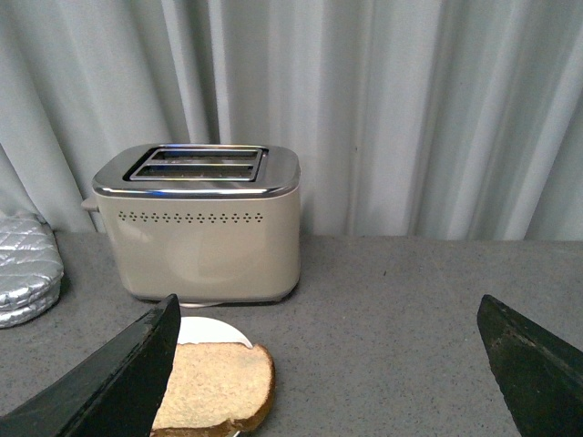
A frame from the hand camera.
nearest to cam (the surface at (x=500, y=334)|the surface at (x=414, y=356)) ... the surface at (x=500, y=334)
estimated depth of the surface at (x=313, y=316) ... 485 millimeters
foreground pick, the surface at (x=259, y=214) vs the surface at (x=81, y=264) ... the surface at (x=259, y=214)
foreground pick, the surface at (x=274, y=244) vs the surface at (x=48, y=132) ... the surface at (x=274, y=244)
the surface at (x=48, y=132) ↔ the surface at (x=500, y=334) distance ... 686 millimeters
